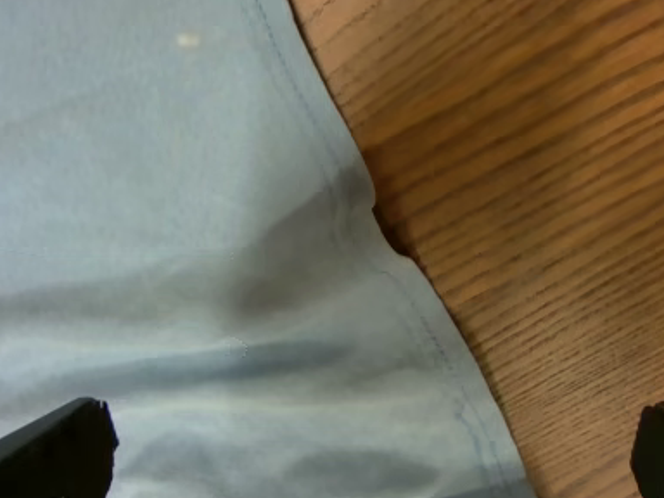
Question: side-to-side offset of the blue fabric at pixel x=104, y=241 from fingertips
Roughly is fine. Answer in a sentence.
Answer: The lateral shift required before the jaws line up with the blue fabric is 10 centimeters left.

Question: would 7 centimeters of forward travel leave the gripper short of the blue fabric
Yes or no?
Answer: Yes

